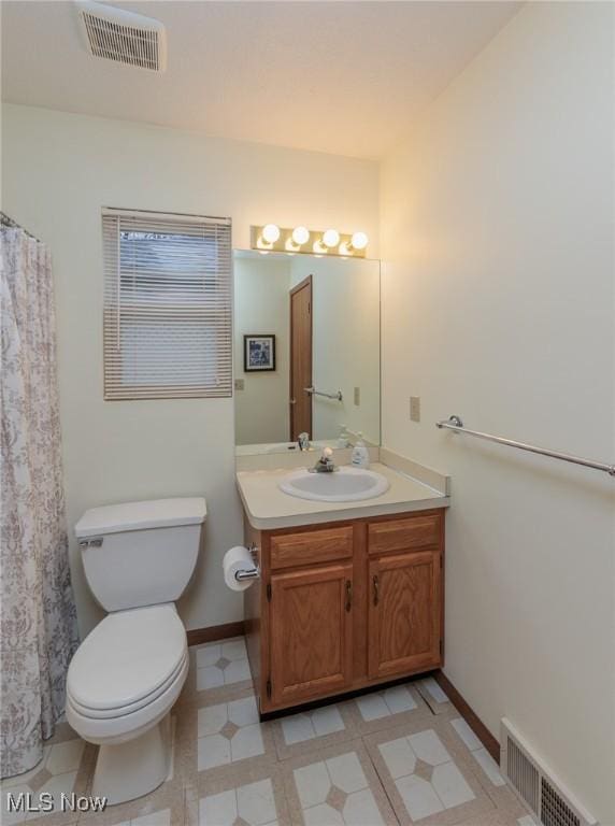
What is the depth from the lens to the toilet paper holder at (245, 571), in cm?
156.5
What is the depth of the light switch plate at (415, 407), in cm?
194.6
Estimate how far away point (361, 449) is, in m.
2.145
